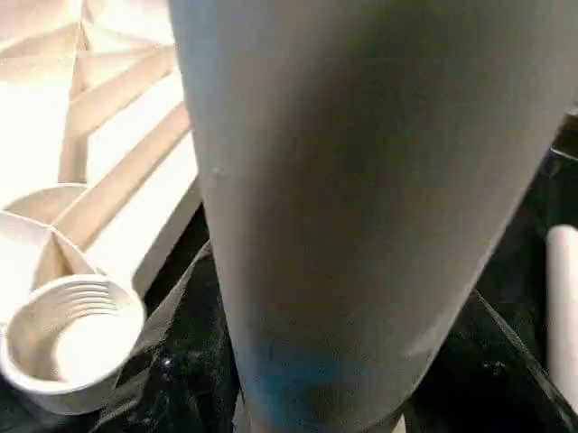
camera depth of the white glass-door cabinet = not found
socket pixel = <68, 338>
